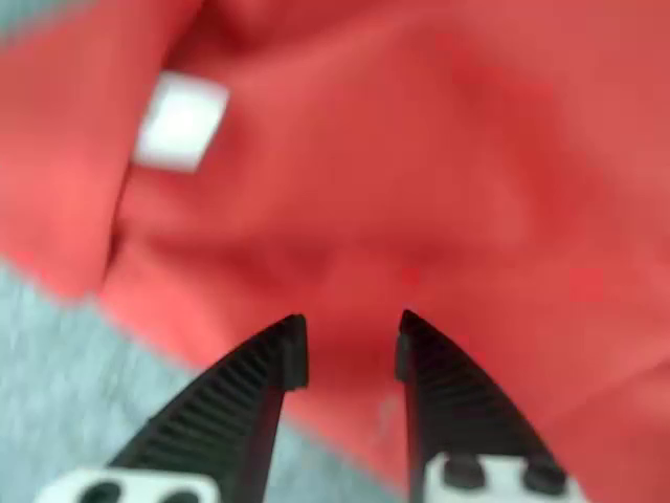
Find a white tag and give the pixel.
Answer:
(179, 119)

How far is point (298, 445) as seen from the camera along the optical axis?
0.163 metres

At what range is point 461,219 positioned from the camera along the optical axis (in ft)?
0.466

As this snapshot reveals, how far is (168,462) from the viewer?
8.1cm

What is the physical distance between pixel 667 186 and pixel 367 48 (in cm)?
9.5

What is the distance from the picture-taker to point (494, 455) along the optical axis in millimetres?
80

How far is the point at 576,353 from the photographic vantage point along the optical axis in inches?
5.69

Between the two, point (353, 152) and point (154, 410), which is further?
point (154, 410)

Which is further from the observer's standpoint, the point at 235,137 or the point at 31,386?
the point at 31,386

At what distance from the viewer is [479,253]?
14.3 cm

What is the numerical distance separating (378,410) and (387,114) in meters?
0.092

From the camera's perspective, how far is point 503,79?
5.19 inches

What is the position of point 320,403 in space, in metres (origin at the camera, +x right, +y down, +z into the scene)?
(-0.004, 0.049, 0.153)

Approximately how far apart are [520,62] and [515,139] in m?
0.021

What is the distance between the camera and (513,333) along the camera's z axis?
0.144 metres

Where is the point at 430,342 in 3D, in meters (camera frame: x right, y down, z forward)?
(0.024, 0.022, 0.115)

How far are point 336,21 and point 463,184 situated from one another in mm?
58
